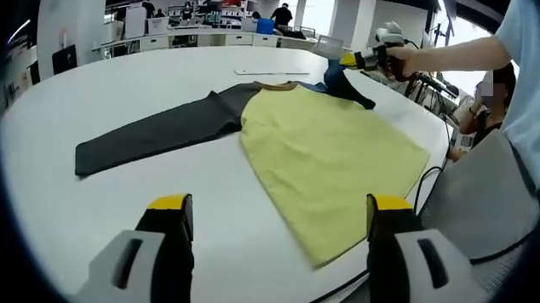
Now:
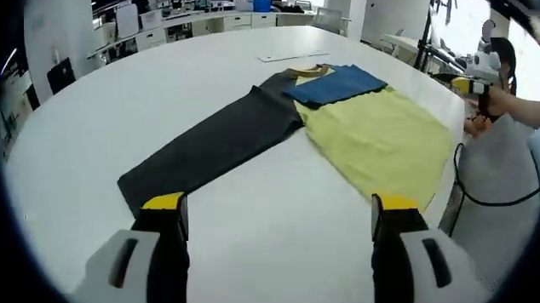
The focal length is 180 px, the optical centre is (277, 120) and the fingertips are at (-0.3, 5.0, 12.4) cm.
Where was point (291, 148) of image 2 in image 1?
[219, 147]
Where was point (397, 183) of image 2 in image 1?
[330, 201]
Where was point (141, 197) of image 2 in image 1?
[89, 165]
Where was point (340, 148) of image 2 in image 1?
[269, 154]
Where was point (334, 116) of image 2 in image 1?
[278, 124]
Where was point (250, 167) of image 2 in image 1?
[176, 156]
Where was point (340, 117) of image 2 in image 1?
[284, 126]
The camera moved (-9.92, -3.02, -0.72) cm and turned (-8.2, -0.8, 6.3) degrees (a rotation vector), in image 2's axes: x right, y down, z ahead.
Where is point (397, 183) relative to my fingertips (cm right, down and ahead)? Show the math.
In image 1: (330, 201)
Lens distortion: too large to triangulate
Depth by eye ≈ 20.6 cm
Right of the camera ≈ 17.3 cm
Down from the camera ≈ 9.0 cm
Offset = (right, down, depth) − fingertips = (17.3, 9.0, 20.6) − (-0.3, 5.0, 12.4) = (17.6, 4.0, 8.2) cm
Between the fingers? no
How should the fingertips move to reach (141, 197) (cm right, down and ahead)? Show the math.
In image 1: (89, 165)
Lens distortion: too large to triangulate
Depth by eye ≈ 16.8 cm
Right of the camera ≈ -17.7 cm
Down from the camera ≈ 10.0 cm
Offset = (right, down, depth) − fingertips = (-17.7, 10.0, 16.8) − (-0.3, 5.0, 12.4) = (-17.4, 5.0, 4.4) cm
Between the fingers? no
